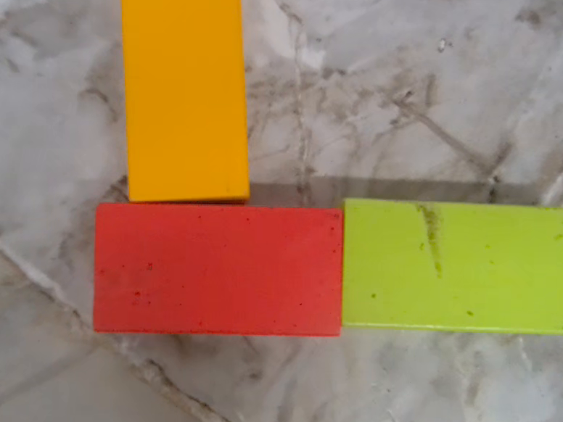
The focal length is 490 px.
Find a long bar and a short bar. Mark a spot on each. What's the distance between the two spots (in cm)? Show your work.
Long bar: at (181, 11), depth ≈ 12.1 cm
Short bar: at (218, 267), depth ≈ 12.1 cm
Difference across the image ≈ 6.1 cm
Depth difference = 12.1 − 12.1 = 0.0 cm
Distance = √(difference across the image² + depth difference²) = √(6.1² + 0.0²) = 6.1 cm
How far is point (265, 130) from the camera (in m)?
0.136
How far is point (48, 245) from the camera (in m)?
0.133
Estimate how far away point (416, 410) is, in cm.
13.7
